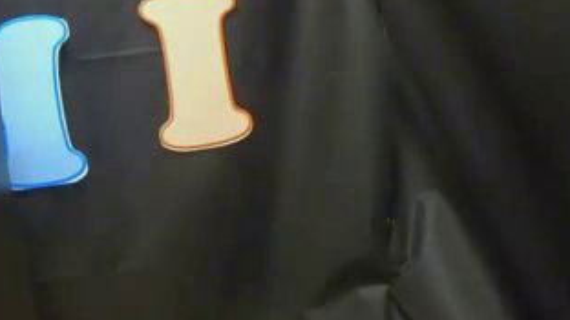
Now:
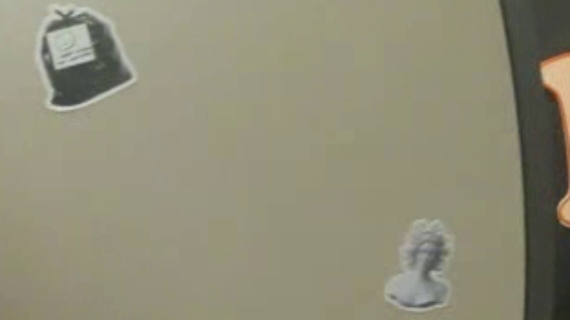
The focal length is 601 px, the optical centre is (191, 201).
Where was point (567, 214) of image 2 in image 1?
[169, 138]
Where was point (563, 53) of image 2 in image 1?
out of view
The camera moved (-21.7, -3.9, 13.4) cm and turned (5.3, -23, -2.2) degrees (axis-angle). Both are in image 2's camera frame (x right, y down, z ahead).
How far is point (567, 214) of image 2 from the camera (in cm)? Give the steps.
Same point in image 1: (169, 138)
Lens distortion: too large to triangulate
Depth ≈ 77.7 cm
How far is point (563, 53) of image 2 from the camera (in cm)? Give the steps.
Same point in image 1: out of view, so can't triangulate
Depth ≈ 76.1 cm
